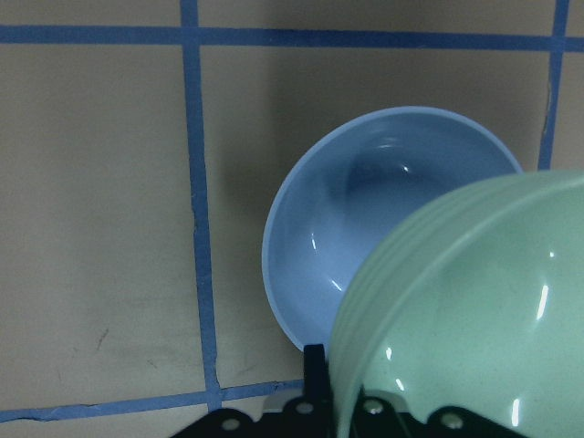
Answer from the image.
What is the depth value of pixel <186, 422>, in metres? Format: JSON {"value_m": 0.304}
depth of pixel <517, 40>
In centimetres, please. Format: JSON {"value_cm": 27.8}
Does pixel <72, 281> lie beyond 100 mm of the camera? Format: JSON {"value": true}
